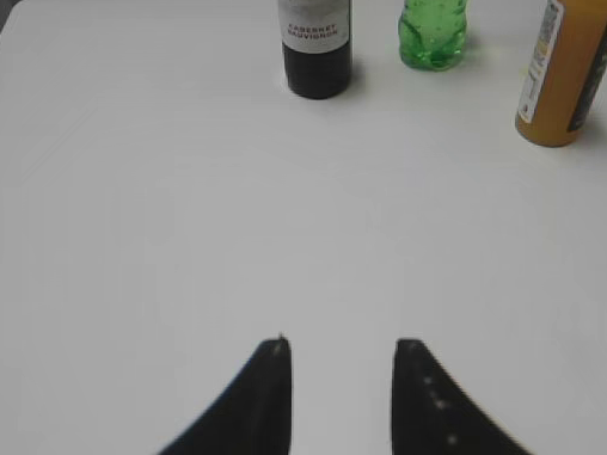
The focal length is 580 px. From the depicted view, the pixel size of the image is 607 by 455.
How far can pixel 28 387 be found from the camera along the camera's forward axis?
1.259ft

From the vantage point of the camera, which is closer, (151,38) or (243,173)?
(243,173)

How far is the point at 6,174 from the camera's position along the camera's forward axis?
0.516 metres

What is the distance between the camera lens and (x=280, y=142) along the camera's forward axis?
509 millimetres

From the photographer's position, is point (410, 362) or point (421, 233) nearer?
point (410, 362)

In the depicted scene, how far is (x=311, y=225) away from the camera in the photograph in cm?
44.7

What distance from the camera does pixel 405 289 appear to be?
0.400 meters

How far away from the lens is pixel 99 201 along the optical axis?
0.485 metres

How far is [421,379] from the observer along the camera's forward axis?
0.098 meters

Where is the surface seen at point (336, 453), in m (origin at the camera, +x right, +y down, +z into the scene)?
(0.019, 0.129, 0.336)

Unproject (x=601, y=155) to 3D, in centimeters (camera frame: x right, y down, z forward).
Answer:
(23.8, -5.7, 46.1)

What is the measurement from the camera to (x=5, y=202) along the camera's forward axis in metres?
0.495

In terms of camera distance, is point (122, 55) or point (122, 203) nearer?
point (122, 203)

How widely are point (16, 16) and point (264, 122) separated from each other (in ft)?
1.195

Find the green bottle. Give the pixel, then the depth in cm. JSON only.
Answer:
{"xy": [435, 12], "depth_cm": 51.2}

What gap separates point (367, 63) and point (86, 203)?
288 mm

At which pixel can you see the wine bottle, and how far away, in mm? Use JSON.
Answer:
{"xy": [313, 30], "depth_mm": 493}

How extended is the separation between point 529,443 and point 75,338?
0.294 m

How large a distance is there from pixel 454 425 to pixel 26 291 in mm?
413
